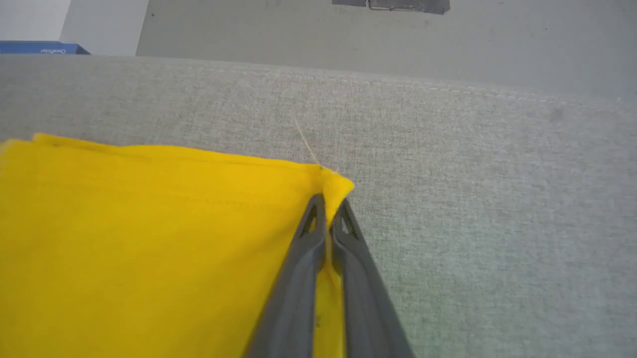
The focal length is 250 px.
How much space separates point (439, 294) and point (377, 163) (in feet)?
0.238

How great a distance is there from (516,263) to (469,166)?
0.057 meters

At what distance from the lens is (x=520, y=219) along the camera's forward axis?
0.132 meters

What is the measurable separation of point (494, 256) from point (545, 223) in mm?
38

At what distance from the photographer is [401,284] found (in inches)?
4.83

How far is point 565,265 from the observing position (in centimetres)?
12.6

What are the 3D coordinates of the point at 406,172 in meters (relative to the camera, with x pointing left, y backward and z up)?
(-0.044, -0.122, 0.002)

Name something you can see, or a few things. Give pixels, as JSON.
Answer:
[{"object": "blue box", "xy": [42, 48]}, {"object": "garment", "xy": [149, 248]}]

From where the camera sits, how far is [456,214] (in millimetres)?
132

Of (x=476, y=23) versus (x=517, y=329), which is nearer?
(x=517, y=329)

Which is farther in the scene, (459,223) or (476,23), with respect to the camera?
(476,23)

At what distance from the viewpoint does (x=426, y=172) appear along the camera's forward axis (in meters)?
0.123

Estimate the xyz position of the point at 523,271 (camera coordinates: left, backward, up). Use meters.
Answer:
(-0.107, -0.125, -0.050)

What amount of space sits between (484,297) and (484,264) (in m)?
0.016

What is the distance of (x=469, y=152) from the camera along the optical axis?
0.122 metres

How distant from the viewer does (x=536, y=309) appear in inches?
4.73

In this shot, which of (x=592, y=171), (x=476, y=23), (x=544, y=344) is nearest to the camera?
(x=544, y=344)

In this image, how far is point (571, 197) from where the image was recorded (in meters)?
0.138
